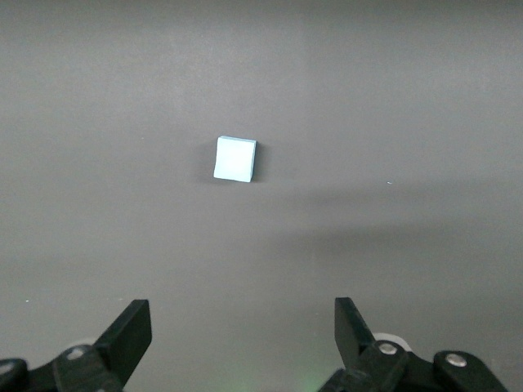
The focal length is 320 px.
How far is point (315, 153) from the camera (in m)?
0.543
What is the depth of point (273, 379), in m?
0.653
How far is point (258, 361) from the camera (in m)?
0.644
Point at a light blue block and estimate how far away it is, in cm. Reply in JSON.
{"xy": [234, 153], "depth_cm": 49.2}
